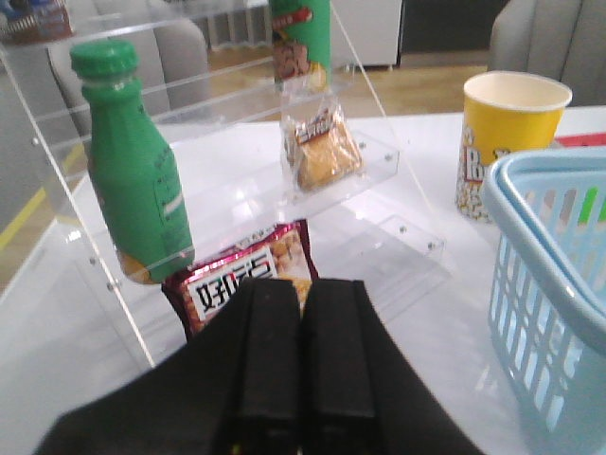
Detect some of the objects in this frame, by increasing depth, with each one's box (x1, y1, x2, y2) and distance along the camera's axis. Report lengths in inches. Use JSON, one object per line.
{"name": "light blue plastic basket", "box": [481, 147, 606, 455], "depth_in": 13.3}
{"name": "green bottle", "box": [70, 40, 194, 283], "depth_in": 13.7}
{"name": "brown snack package", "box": [162, 220, 318, 339], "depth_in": 15.0}
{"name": "brown snack package", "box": [0, 0, 73, 45], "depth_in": 15.6}
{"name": "green can", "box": [269, 0, 330, 91], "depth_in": 19.0}
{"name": "brown snack package", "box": [282, 98, 364, 191], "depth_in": 19.4}
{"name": "yellow paper cup", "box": [456, 71, 572, 221], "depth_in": 20.5}
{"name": "clear acrylic shelf", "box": [97, 205, 450, 363], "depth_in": 22.7}

